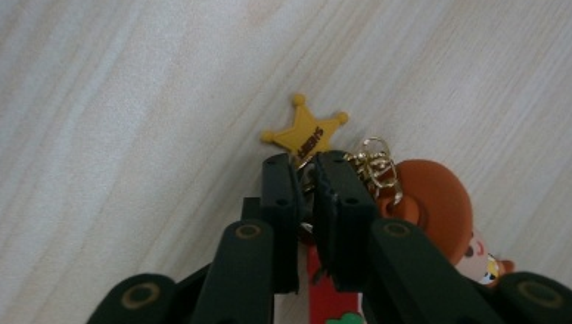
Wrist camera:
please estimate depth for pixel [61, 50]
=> About 9.4 centimetres
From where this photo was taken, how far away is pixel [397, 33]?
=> About 11.0 centimetres
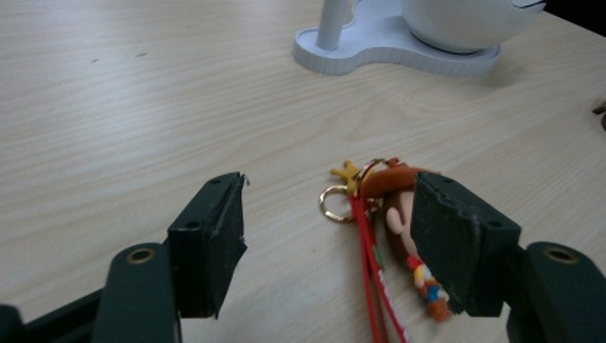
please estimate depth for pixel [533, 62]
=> About 36.0 centimetres
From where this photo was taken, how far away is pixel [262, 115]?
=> About 21.9 centimetres
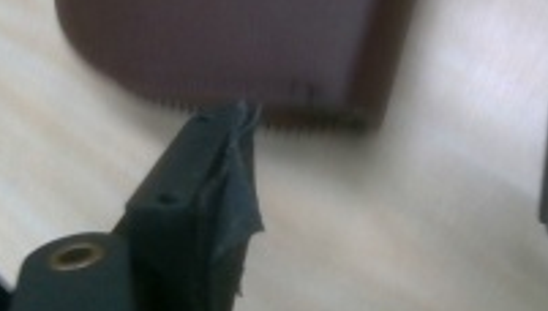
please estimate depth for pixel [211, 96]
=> About 13.5 centimetres
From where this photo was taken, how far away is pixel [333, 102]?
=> About 12.3 centimetres
